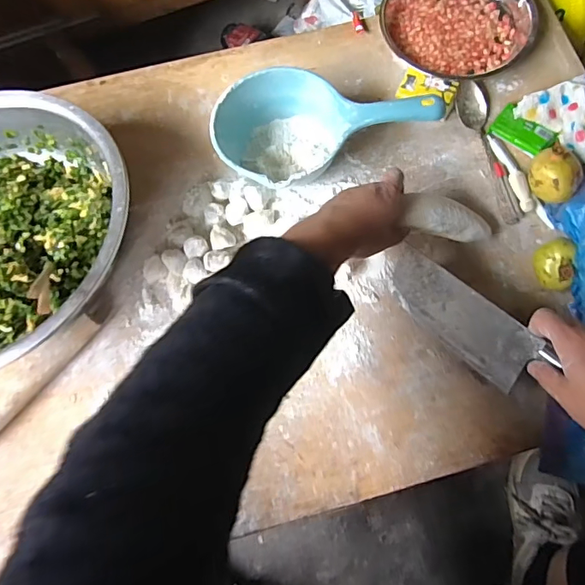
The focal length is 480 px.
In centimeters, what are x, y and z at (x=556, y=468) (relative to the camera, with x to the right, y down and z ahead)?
(27.1, 17.5, 47.6)

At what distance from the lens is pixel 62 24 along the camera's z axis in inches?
35.27

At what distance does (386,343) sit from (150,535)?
1.056 ft

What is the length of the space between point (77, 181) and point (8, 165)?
86 mm

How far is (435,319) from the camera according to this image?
0.497m

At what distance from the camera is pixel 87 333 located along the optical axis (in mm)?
581

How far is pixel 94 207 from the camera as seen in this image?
1.935 feet

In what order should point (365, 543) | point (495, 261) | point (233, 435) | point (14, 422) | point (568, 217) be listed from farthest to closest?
1. point (365, 543)
2. point (14, 422)
3. point (495, 261)
4. point (568, 217)
5. point (233, 435)

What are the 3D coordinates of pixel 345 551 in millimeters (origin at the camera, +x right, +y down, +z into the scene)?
(91, 373, 771)

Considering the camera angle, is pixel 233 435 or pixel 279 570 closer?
pixel 233 435

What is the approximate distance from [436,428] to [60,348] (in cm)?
40.5

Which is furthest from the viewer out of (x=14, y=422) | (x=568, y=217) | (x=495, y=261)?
(x=14, y=422)

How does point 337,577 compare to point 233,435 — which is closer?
point 233,435

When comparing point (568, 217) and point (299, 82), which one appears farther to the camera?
point (299, 82)

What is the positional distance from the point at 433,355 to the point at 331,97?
318mm

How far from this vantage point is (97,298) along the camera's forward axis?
1.963ft

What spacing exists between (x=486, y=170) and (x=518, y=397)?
0.267m

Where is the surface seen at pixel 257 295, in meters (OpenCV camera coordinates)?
(-0.020, -0.002, 0.339)

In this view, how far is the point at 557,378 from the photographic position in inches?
14.60

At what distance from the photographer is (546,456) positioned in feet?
1.583

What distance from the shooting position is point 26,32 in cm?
88.8

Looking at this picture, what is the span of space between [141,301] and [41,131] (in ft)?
0.810

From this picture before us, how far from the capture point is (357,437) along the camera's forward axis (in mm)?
512
